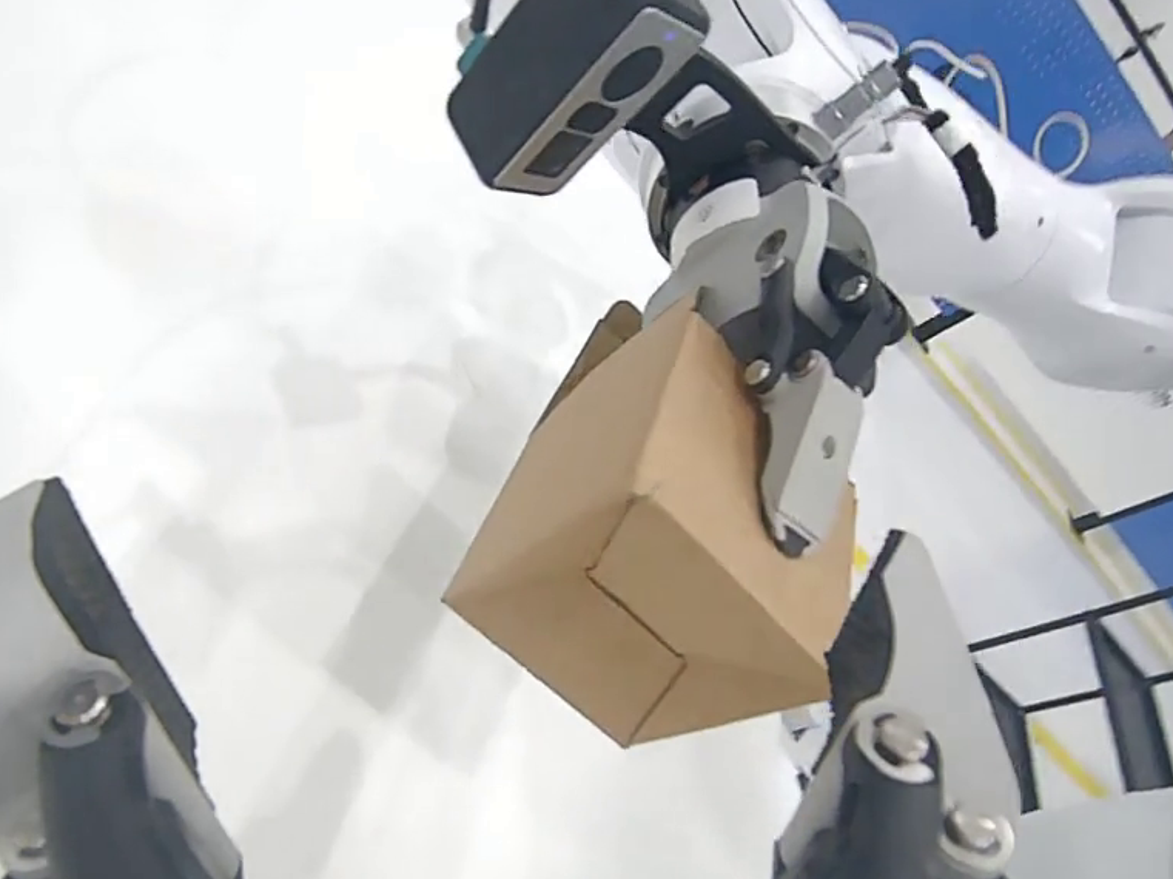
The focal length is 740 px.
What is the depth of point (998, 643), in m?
2.138
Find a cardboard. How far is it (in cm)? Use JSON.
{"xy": [623, 566], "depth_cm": 17.2}
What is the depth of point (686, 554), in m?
0.166
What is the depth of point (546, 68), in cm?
18.3
